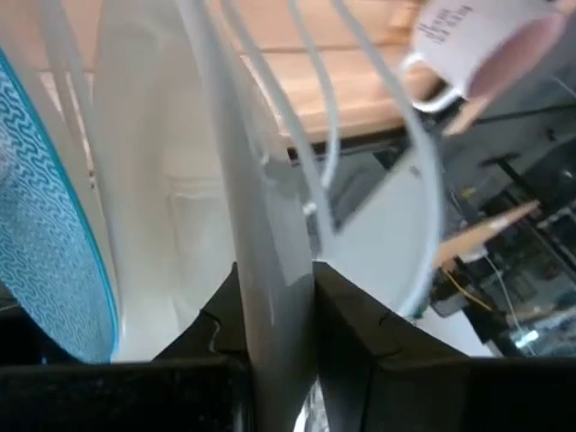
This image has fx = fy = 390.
Q1. How far is the point at (558, 239) from where the picture was taken (inches)? Digits only.
A1. 149.2

Q2. How far from the point at (287, 375) is the point at (558, 239) (inches)? Digits only.
A2. 176.1

Q3. does the point at (252, 352) exceed 2 inches in distance from the camera
A3. yes

Q4. What depth would a depth sensor at the camera report for the point at (113, 160) (inches)? Digits only.
A4. 7.5

